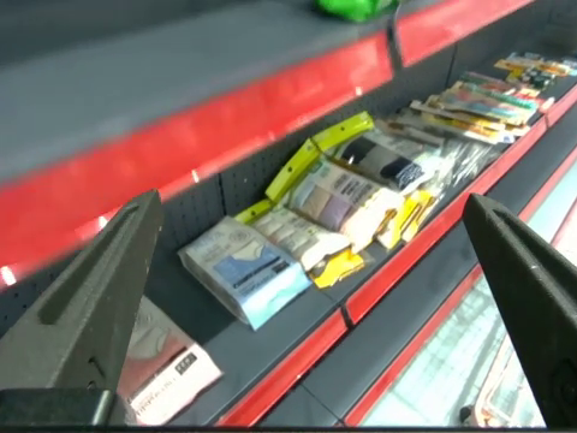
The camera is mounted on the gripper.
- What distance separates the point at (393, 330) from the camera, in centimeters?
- 102.3 cm
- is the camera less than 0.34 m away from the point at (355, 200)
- no
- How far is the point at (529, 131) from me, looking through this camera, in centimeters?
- 102.0 cm
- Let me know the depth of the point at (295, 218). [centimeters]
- 73.9 cm
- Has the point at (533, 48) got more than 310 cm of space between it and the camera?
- no
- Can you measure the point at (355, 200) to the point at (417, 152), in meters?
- 0.177 m
